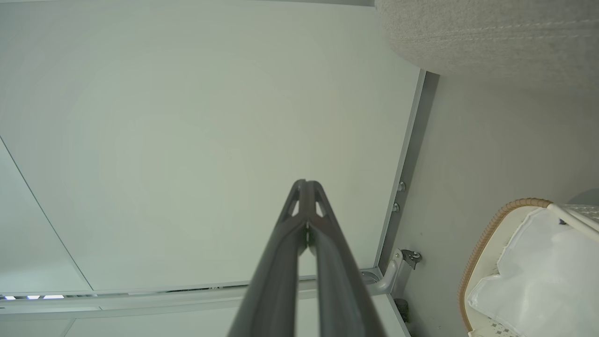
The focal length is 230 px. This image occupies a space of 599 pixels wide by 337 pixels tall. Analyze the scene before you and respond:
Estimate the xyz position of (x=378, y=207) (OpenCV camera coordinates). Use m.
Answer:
(0.287, 0.078, 0.842)

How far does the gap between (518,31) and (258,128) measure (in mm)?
595

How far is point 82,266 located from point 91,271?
38 millimetres

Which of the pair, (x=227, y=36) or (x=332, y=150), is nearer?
(x=227, y=36)

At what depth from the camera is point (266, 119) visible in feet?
2.174

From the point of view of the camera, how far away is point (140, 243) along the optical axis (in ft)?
2.638

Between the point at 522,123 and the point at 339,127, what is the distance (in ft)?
1.376

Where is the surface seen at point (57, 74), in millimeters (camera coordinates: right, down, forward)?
(-605, -279, 529)

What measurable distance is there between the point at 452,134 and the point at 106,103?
0.972 meters

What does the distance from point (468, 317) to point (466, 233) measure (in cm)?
26.1

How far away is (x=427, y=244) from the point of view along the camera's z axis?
0.783 m

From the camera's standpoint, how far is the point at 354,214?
0.849 metres

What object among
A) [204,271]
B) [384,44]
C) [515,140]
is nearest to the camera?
[515,140]

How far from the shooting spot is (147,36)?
0.535m

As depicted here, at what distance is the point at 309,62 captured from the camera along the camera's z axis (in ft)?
1.970

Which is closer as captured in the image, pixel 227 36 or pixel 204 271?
pixel 227 36

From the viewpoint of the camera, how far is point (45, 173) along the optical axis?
0.621 meters

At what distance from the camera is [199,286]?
0.948 m

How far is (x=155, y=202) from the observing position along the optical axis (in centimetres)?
74.1

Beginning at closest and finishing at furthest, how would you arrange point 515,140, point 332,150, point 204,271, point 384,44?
1. point 515,140
2. point 384,44
3. point 332,150
4. point 204,271

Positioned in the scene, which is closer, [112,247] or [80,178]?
[80,178]

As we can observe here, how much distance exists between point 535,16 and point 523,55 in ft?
0.106

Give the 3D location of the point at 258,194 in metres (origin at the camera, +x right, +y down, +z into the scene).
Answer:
(-0.143, 0.029, 0.777)
